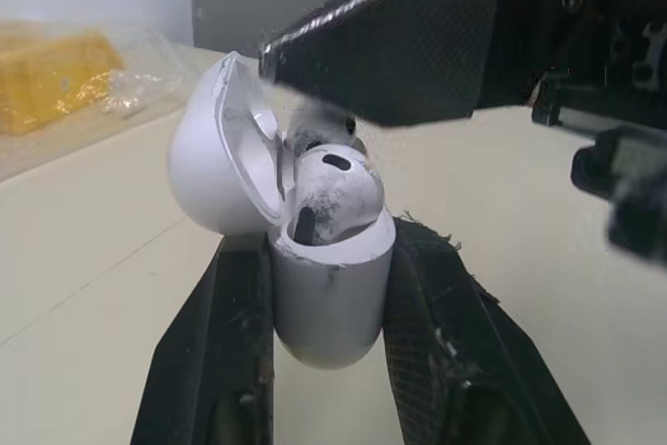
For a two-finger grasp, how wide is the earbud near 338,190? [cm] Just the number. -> 1.3
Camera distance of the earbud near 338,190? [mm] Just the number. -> 75
